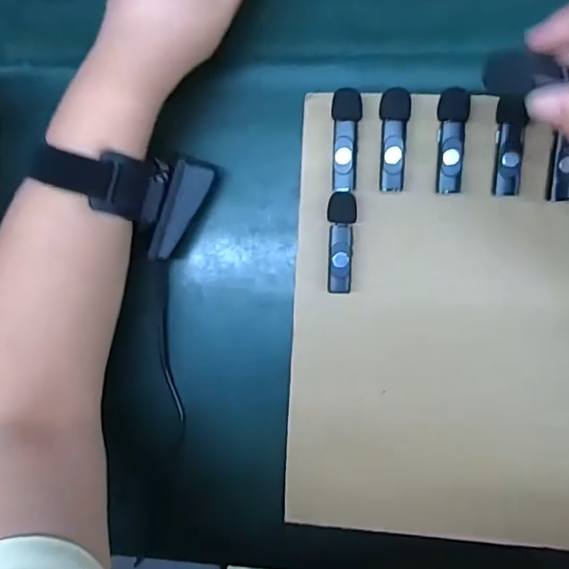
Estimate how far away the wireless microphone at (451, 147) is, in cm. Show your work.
Edges: (453, 88), (452, 193)
True size across the line of sight ≈ 6.8 cm
Apparent size = √((453 − 452)² + (193 − 88)²) = 105 px
Focal length ≈ 520 px
Distance = focal length × true size / apparent size = 520 × 6.8 / 105 = 33.7 cm
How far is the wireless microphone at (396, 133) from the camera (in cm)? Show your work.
Edges: (395, 87), (395, 191)
True size across the line of sight ≈ 6.9 cm
Apparent size = 191 − 87 = 104 px
Distance = focal length × true size / apparent size = 520 × 6.9 / 104 = 34.5 cm
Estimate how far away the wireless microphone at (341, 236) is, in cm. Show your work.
Edges: (341, 191), (341, 293)
True size across the line of sight ≈ 6.9 cm
Apparent size = 293 − 191 = 102 px
Distance = focal length × true size / apparent size = 520 × 6.9 / 102 = 35.2 cm
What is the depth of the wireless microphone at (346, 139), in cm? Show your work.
Edges: (346, 88), (346, 192)
True size across the line of sight ≈ 6.9 cm
Apparent size = 192 − 88 = 104 px
Distance = focal length × true size / apparent size = 520 × 6.9 / 104 = 34.5 cm
